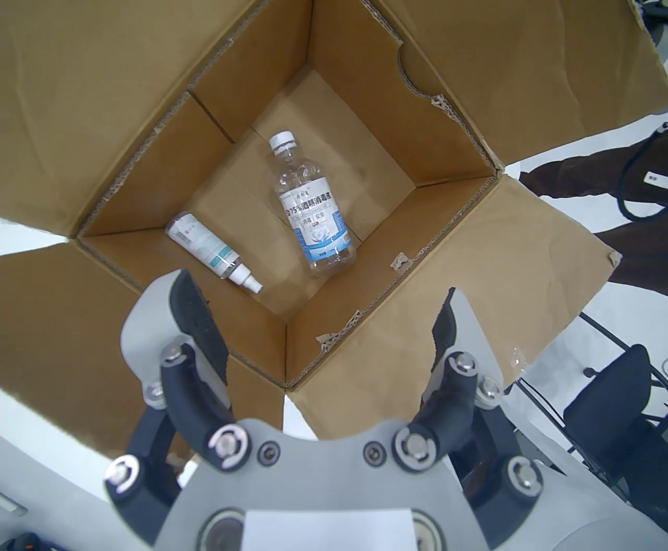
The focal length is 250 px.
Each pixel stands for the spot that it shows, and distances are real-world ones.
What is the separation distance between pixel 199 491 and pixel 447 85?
0.925ft

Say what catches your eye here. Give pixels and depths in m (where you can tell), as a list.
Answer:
- small white spray bottle [208,250]: 0.317 m
- clear bottle [312,218]

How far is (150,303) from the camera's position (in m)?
0.09

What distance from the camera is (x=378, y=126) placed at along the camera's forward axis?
1.026 feet

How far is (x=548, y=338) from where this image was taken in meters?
0.19

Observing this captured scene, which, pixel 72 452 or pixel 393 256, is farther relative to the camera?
pixel 72 452

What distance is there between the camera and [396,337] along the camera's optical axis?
0.23 meters

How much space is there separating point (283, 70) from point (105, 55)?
18.8cm

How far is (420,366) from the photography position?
0.23 meters

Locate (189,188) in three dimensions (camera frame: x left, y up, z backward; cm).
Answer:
(17.1, 11.3, -30.7)

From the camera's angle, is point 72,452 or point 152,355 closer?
point 152,355

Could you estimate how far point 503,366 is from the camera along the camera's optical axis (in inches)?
7.69

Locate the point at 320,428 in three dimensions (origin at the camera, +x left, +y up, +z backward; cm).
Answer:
(0.5, -14.6, -24.0)

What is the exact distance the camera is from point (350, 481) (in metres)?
0.05

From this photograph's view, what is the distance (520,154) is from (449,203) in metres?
0.07

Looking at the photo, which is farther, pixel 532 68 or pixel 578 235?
pixel 578 235

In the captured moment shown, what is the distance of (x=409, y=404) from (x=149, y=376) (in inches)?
8.55

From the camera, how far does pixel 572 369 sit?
1390mm
